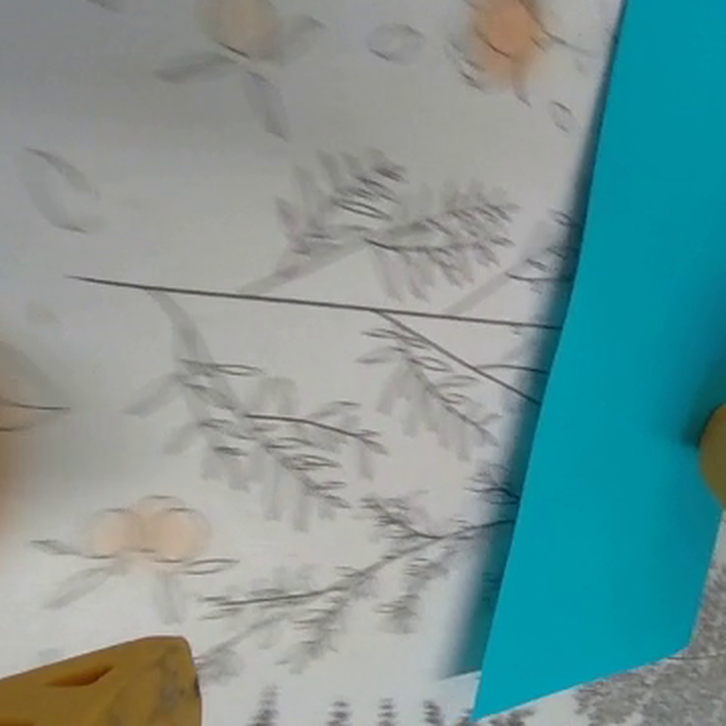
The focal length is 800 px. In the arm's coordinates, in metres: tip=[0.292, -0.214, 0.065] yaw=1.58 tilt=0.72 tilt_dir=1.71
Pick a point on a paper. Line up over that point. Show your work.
Paper: pixel (704, 275)
Where the gripper would land: (268, 499)
Offset right in the image: about 0.116 m
Offset up in the image: about 0.019 m
Image right, in the arm's axes = (cos(yaw), sin(yaw)) = (cos(1.58), sin(1.58)) = (-0.009, 1.000)
Image up, in the arm's axes = (-sin(yaw), cos(yaw)) = (-1.000, -0.009)
Move = offset right * image right + offset up * image up = 0.116 * (-0.009, 1.000) + 0.019 * (-1.000, -0.009) = (-0.020, 0.116) m
Target = tip + move = (0.292, -0.214) + (-0.020, 0.116) = (0.272, -0.098) m
Length of the move = sqrt((-0.020)^2 + 0.116^2) = 0.118 m
Lined up before moving (within 0.02 m)? 0.118 >= 0.02, so no
